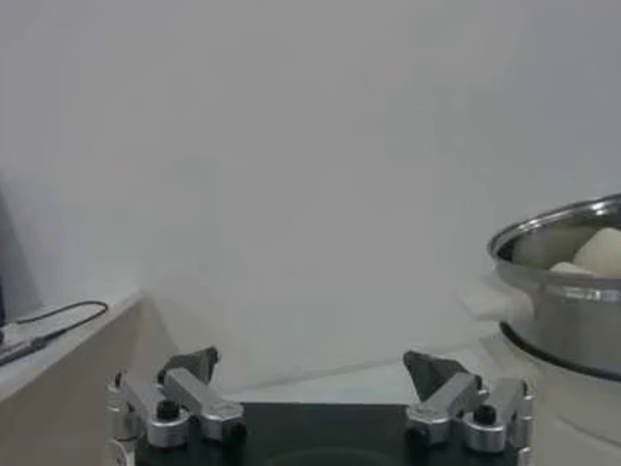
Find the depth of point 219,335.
78.3 cm

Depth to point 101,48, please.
73.7 cm

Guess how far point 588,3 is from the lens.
67.3 cm

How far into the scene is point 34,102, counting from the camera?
75.7 cm

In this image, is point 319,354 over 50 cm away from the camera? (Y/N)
Y

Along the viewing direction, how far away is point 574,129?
69.5 cm

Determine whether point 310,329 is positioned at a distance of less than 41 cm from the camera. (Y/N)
N

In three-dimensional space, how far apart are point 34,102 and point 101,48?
14.4 cm

